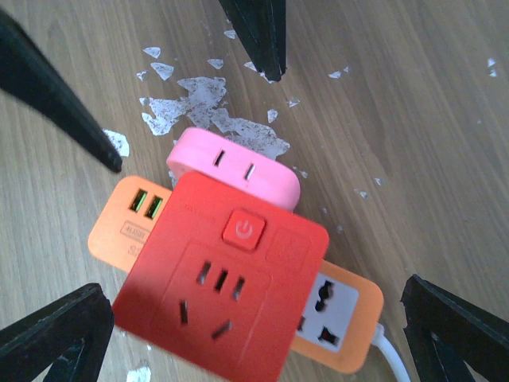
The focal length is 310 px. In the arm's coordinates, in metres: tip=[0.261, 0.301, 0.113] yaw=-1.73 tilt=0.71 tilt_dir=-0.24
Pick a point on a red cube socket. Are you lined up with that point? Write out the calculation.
Red cube socket: at (216, 288)
Going straight down, the gripper lands at: (255, 297)
Gap right in the image ≈ -0.014 m
Gap up in the image ≈ 0.003 m
Image right, in the arm's axes = (cos(yaw), sin(yaw)) = (cos(-1.73), sin(-1.73)) = (-0.159, -0.987)
Image up, in the arm's axes = (-sin(yaw), cos(yaw)) = (0.987, -0.159)
Move = gap right · image right + gap up · image up = -0.014 · (-0.159, -0.987) + 0.003 · (0.987, -0.159) = (0.005, 0.013) m
Target = tip + move = (0.261, 0.301) + (0.005, 0.013) = (0.266, 0.314) m
Distance to move = √(0.005² + 0.013²) = 0.014 m
Lined up (within 0.02 m)? 0.014 < 0.02, so yes
